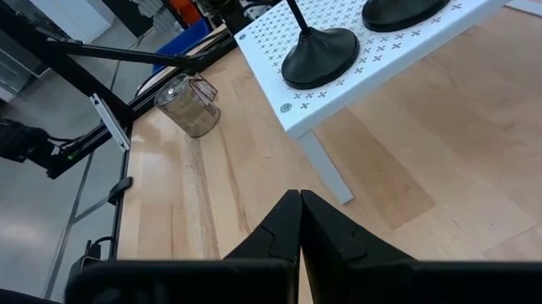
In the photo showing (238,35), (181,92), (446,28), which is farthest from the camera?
(181,92)

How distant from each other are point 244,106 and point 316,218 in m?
0.458

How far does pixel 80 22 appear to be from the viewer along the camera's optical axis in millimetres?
4441

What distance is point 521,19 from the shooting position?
0.339 meters

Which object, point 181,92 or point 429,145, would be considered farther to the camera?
point 181,92

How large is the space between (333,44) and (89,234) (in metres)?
2.336

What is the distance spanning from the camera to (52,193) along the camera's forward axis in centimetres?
276.2

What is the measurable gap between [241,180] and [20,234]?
316.4 cm

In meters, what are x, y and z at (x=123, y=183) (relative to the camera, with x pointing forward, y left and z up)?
(0.558, 0.287, -0.061)

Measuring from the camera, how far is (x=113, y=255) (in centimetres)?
45.6

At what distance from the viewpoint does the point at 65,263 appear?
1952mm

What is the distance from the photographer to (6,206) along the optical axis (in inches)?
122.14

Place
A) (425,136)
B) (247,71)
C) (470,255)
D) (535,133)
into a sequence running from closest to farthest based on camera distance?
(470,255) < (535,133) < (425,136) < (247,71)

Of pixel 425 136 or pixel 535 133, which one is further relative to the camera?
pixel 425 136

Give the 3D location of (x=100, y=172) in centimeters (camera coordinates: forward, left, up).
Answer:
(253.6, 151.1, -18.2)

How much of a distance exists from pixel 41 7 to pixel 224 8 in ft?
16.669

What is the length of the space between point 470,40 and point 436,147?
0.542ft

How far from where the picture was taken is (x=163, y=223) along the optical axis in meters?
0.442

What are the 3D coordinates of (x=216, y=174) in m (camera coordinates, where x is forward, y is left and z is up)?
(0.449, 0.085, -0.035)

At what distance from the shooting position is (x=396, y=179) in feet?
0.985

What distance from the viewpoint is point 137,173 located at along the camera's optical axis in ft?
1.883

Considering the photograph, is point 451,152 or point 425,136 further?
point 425,136

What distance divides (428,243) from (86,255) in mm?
442
